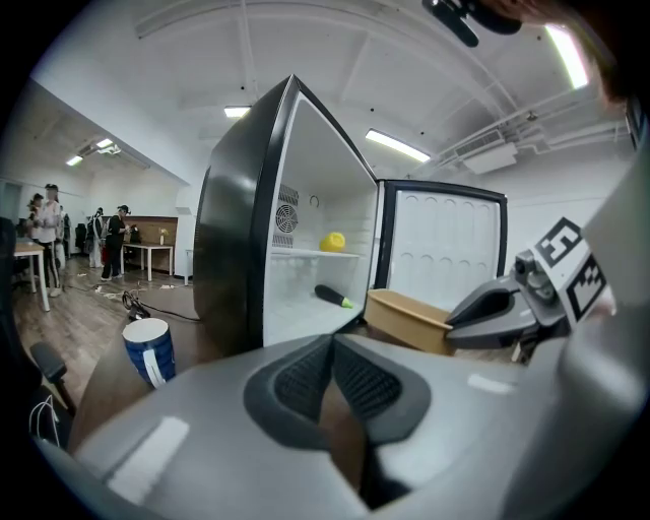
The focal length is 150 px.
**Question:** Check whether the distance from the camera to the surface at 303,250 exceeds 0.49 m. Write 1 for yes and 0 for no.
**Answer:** 0

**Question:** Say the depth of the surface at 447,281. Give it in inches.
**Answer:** 15.5 in

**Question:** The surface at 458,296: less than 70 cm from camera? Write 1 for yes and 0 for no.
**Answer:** 1

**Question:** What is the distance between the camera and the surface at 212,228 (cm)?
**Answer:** 23.8 cm

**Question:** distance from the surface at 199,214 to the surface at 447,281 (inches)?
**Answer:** 28.4 in

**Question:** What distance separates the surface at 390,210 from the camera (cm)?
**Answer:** 45.5 cm

